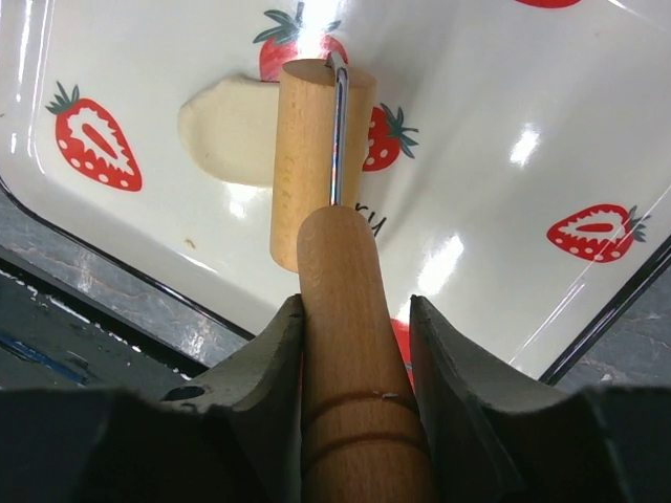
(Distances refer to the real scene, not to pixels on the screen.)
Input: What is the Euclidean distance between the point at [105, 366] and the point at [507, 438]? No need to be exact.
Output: 15 in.
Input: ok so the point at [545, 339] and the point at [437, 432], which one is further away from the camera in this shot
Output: The point at [545, 339].
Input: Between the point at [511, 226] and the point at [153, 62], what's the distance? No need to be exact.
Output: 8 in.
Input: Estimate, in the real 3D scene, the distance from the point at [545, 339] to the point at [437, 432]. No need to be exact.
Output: 7 in.
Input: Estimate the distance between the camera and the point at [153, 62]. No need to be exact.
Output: 10 in.
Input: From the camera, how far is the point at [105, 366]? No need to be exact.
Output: 14 in.
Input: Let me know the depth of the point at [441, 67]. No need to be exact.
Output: 8 in.
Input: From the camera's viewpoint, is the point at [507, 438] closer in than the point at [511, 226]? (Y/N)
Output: Y.
